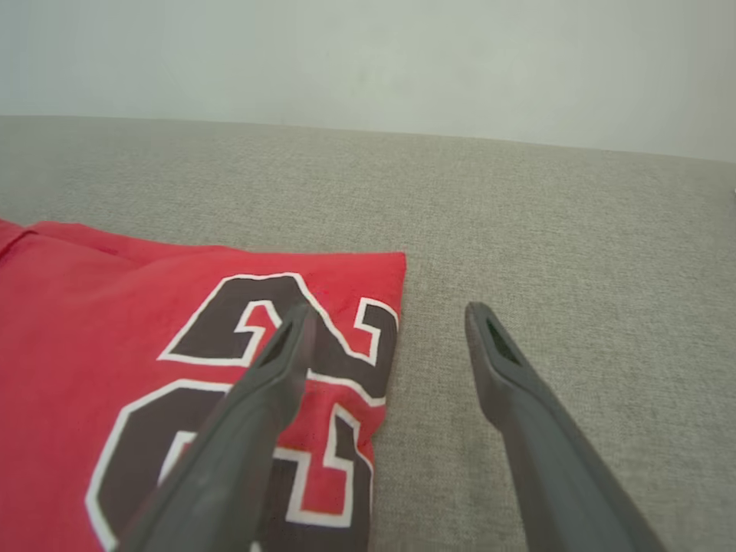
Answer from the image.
<question>Okay, pixel (84,300) versus pixel (428,294): which one's closer to the camera?</question>
<answer>pixel (84,300)</answer>
<question>Okay, pixel (512,276) versus pixel (682,430): which one's closer to the camera?</question>
<answer>pixel (682,430)</answer>
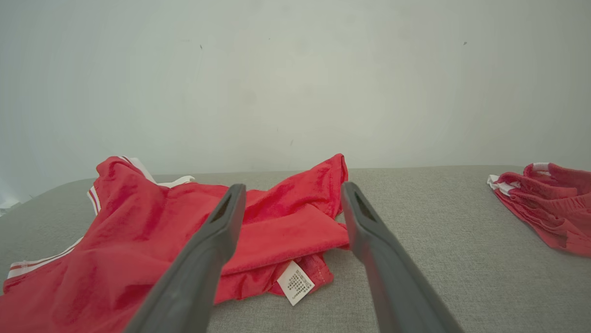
<question>Okay, pixel (119,205) versus pixel (542,50): which one's closer to the camera?</question>
<answer>pixel (119,205)</answer>
<question>Okay, pixel (398,113) versus pixel (464,178): which one's closer to the camera?</question>
<answer>pixel (464,178)</answer>
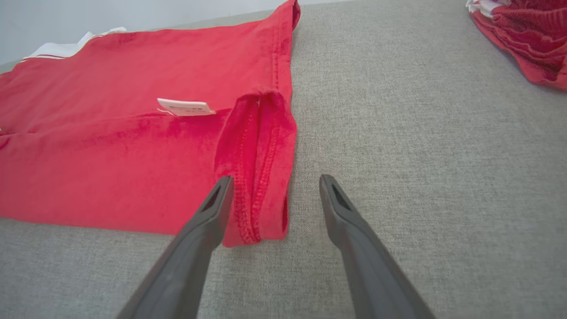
<question>Okay, pixel (186,284) versus pixel (523,250): which one's closer to the camera?</question>
<answer>pixel (186,284)</answer>
<question>Okay, pixel (188,129) versus pixel (273,197): which one's closer to the camera?</question>
<answer>pixel (273,197)</answer>
